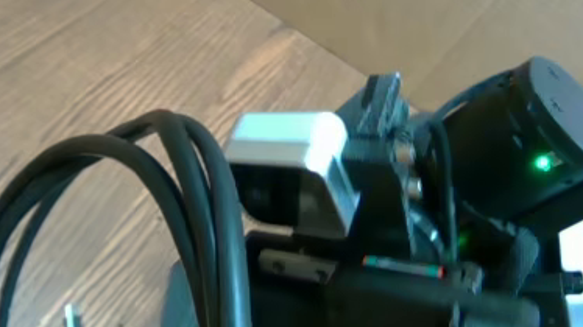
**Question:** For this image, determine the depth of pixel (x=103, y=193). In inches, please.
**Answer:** It's roughly 19.1 inches from the lens.

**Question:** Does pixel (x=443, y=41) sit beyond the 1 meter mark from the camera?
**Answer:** nope

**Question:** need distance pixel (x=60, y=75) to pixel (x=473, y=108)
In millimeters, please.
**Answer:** Around 473 millimeters, point to point.

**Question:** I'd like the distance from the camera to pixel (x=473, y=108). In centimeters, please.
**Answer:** Estimated at 23.3 centimeters.

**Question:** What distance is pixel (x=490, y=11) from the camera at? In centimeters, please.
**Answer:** It's 75.4 centimeters away.

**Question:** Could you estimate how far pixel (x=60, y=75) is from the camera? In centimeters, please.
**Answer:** Estimated at 55.3 centimeters.

